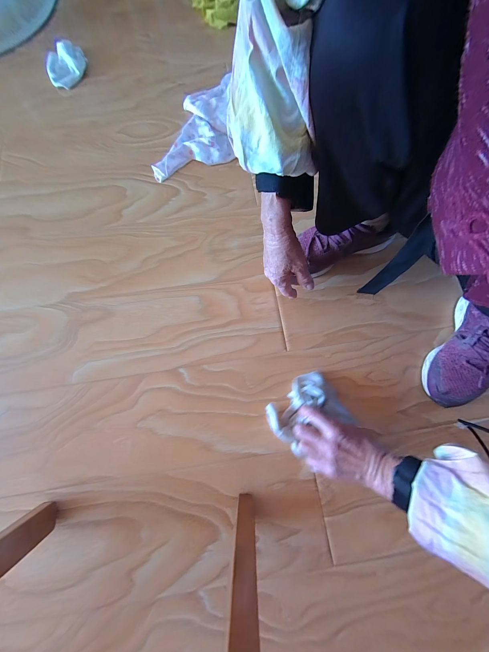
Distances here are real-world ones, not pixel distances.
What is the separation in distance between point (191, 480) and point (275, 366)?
0.782ft

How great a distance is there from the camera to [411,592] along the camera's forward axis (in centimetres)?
34.6

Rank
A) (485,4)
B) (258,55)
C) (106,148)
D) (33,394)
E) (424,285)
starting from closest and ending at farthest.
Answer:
1. (485,4)
2. (258,55)
3. (33,394)
4. (424,285)
5. (106,148)

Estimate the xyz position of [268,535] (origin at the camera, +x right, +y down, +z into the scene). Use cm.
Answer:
(3.8, 33.2, 36.3)

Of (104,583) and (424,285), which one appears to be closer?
(104,583)

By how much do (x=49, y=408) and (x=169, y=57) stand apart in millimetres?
998

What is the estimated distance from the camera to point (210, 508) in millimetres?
373

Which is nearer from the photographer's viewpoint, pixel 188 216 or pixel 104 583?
pixel 104 583

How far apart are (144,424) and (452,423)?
54.1 cm

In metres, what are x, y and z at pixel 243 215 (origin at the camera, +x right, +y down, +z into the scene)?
(-0.002, -0.254, 0.525)

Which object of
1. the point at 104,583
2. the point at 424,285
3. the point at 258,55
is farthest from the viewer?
the point at 424,285

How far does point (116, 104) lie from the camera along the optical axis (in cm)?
61.9

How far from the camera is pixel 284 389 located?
0.42 meters

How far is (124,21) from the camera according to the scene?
0.75m

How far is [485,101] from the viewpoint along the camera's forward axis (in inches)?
4.11

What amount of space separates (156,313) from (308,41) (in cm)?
40.9

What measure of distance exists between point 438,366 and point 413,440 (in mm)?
134

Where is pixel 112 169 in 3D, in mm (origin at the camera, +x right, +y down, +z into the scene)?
(-323, -384, 562)

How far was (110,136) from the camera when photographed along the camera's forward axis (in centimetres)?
59.7

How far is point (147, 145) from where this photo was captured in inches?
22.99

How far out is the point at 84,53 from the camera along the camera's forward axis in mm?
677

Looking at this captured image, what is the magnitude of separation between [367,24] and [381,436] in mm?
484
